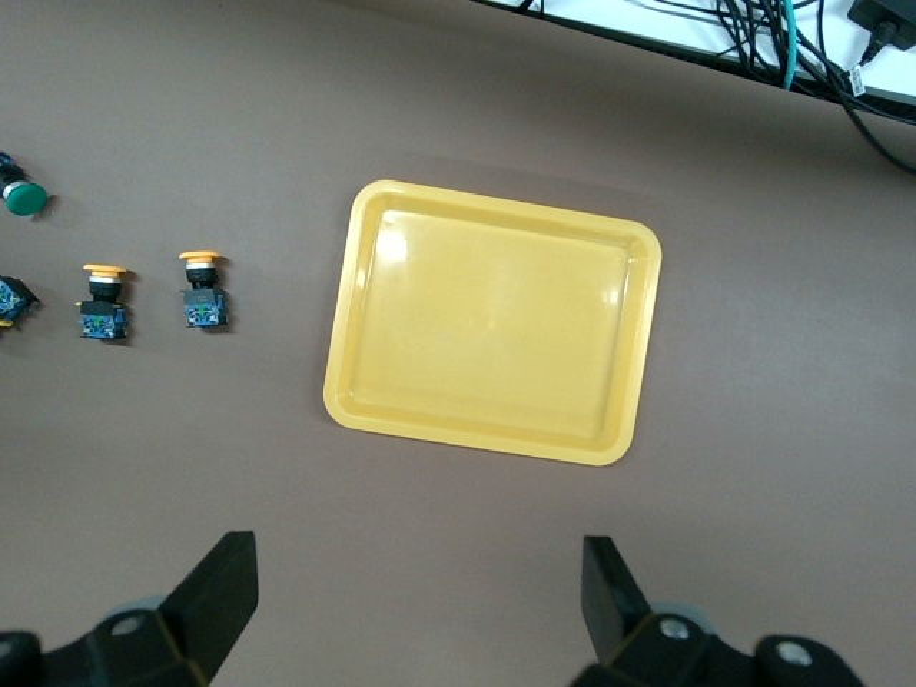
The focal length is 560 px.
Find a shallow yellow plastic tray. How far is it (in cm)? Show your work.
Position in the image: (494, 318)
Endpoints: (339, 299), (645, 347)
Apparent size = √((645 − 339)² + (347 − 299)²) = 310 px
Physical size ≈ 33.3 cm
Distance = focal length × physical size / apparent size = 560 × 33.3 / 310 = 60.2 cm
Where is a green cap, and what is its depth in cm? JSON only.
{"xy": [26, 199], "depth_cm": 57.8}
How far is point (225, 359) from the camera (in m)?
0.606
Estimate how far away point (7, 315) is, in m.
0.576
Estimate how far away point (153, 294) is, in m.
0.603
